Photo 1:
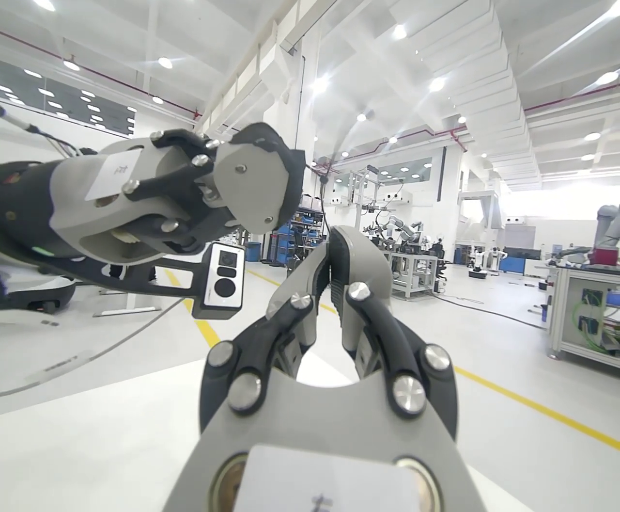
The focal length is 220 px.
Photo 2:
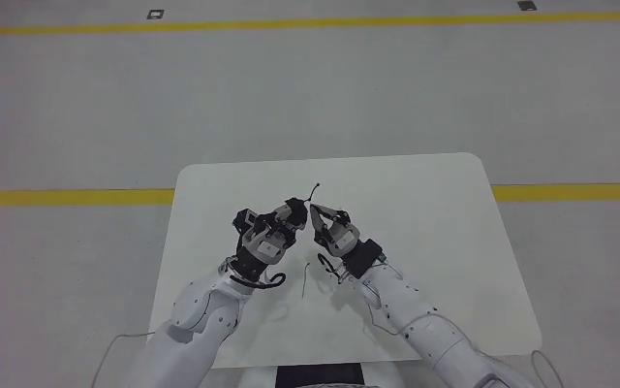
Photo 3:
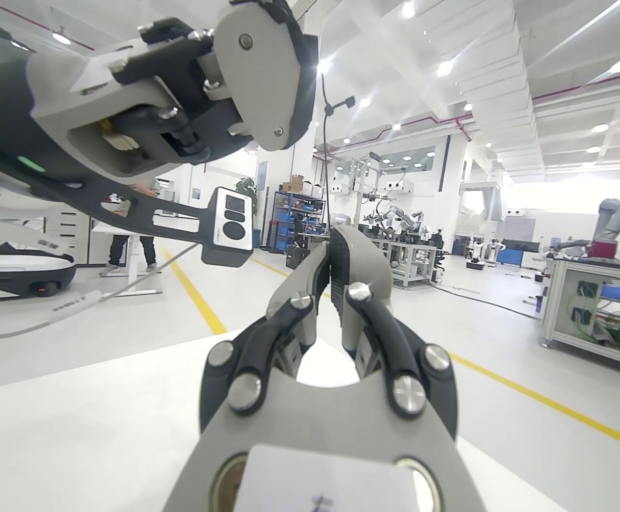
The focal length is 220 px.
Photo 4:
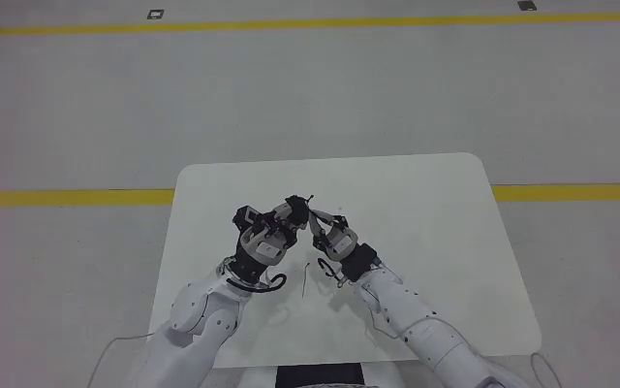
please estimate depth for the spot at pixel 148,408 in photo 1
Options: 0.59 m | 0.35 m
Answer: 0.35 m
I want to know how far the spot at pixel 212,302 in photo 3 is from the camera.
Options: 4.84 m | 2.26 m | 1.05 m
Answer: 2.26 m
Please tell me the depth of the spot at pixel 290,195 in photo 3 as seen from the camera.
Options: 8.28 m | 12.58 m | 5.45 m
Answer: 5.45 m
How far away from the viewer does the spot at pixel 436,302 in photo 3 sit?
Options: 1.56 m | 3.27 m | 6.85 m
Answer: 3.27 m
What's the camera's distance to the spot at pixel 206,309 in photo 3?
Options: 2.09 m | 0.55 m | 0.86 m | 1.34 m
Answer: 2.09 m
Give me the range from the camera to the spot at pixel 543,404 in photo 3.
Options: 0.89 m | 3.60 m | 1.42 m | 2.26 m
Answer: 1.42 m
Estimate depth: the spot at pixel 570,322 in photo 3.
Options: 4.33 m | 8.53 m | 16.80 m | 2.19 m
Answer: 2.19 m
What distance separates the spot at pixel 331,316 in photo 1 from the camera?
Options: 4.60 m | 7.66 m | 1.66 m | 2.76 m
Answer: 2.76 m
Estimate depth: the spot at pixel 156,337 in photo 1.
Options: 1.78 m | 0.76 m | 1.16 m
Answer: 1.78 m
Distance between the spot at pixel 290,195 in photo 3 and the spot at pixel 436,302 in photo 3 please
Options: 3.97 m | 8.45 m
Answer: 3.97 m
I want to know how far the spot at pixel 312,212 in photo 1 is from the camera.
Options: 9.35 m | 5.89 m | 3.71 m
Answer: 5.89 m
